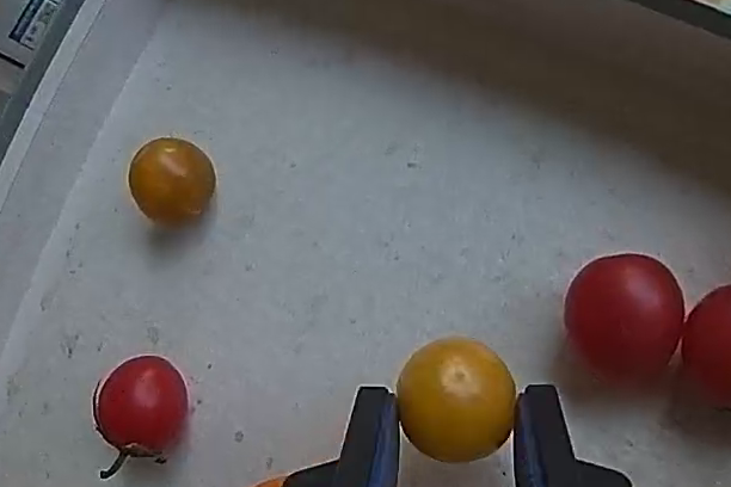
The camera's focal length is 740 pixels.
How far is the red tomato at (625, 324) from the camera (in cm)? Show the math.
Physical size: about 2.3 cm
Opposite edges: (625, 253), (625, 380)
Size in the image = 380 - 253 = 127 px
Distance from the camera = focal length * physical size / size in the image = 740 * 2.3 / 127 = 13.4 cm
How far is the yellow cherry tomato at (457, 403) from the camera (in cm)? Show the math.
Physical size: about 2.2 cm
Opposite edges: (444, 338), (469, 459)
Size in the image = sqrt((469 - 444)^2 + (459 - 338)^2) = 124 px
Distance from the camera = focal length * physical size / size in the image = 740 * 2.2 / 124 = 13.1 cm
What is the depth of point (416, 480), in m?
0.15
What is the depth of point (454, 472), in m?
0.14
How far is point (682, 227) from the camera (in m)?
0.14
